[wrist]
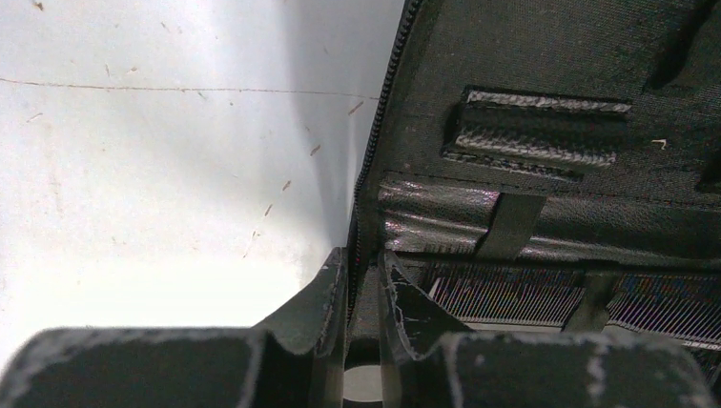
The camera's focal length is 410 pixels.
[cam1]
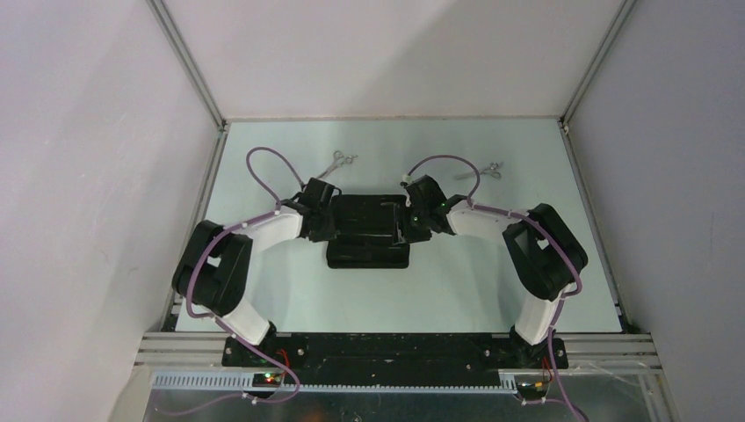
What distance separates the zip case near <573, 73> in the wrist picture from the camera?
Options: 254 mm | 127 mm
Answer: 127 mm
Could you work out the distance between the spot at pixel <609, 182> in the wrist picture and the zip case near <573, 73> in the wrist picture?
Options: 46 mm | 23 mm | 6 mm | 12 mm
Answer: 46 mm
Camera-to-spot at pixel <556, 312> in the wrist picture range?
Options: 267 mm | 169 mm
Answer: 169 mm
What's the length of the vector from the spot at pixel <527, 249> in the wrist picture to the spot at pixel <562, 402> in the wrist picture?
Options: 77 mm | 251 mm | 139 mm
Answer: 139 mm
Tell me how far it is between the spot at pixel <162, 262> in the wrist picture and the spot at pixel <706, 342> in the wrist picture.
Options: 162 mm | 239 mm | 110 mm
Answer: 239 mm
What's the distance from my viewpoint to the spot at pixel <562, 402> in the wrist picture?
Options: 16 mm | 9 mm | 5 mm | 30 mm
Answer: 30 mm
